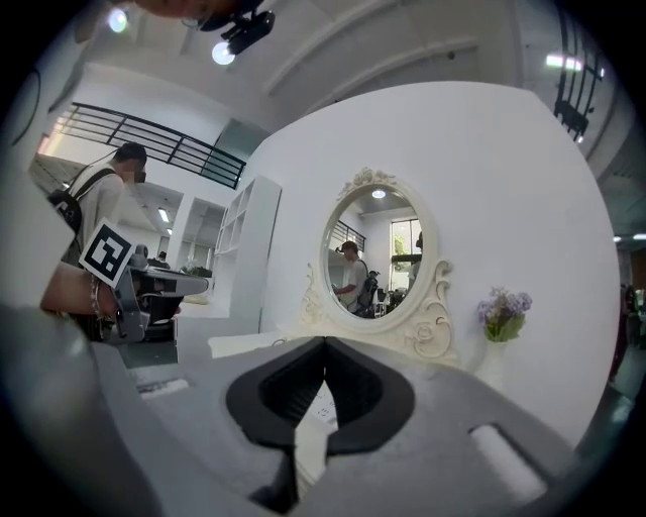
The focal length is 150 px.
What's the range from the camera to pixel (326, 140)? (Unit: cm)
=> 100.3 cm
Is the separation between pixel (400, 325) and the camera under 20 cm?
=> no
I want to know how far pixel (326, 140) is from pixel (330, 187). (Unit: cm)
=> 51.0 cm
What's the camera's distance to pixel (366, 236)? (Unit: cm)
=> 66.8 cm
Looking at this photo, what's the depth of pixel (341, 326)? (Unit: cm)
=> 59.9 cm
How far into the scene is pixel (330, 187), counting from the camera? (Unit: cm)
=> 85.3 cm
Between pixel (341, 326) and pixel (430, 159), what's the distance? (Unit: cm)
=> 78.8 cm
